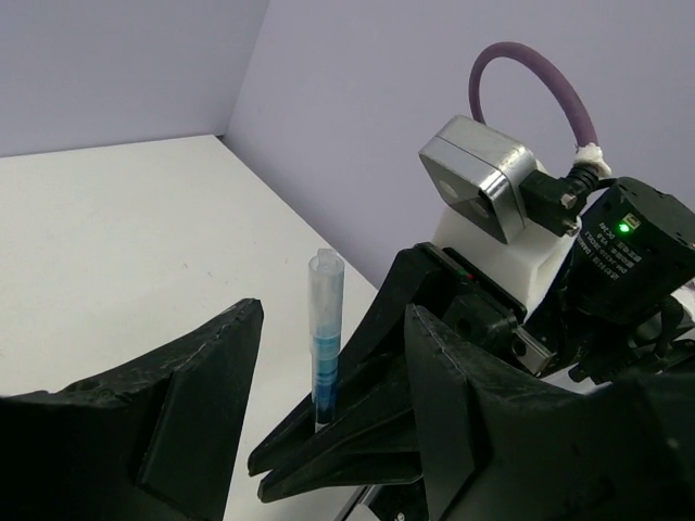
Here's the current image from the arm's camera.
The distance from the camera to point [209, 45] is 0.770 m.
Seen from the camera, point [619, 204] lies at a depth of 0.195 m.
Of point [124, 502] and point [391, 168], the one farther from the camera is point [391, 168].
The distance between the camera and point [527, 156] comes out to 0.150 m.
Point [123, 421] lies at a distance from point [209, 45] of about 0.854 m.
The extra depth of point [86, 245] over point [123, 421] is 0.531 m.
